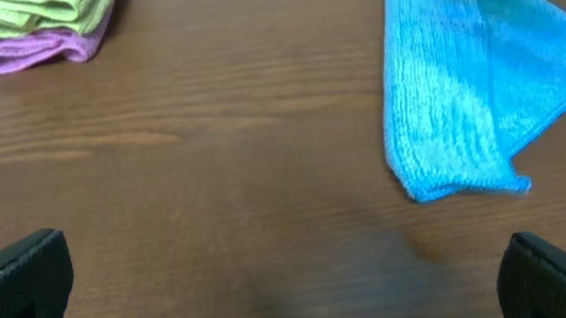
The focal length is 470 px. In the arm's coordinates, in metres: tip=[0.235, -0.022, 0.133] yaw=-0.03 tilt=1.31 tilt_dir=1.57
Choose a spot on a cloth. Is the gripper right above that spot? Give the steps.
Cloth: at (494, 61)
Going straight down, the gripper lands: below the image
Gap right in the image ≈ 0.142 m
Gap up in the image ≈ 0.217 m
Image right, in the arm's axes = (cos(yaw), sin(yaw)) = (cos(-0.03), sin(-0.03)) = (1.000, -0.030)
Image up, in the arm's axes = (-sin(yaw), cos(yaw)) = (0.030, 1.000)
Move = gap right * image right + gap up * image up = 0.142 * (1.000, -0.030) + 0.217 * (0.030, 1.000) = (0.149, 0.213) m
New position = tip + move = (0.235, -0.022) + (0.149, 0.213) = (0.384, 0.191) m
Distance to move = sqrt(0.149^2 + 0.213^2) = 0.260 m
Lined up (within 0.02 m)? 0.260 >= 0.02, so no
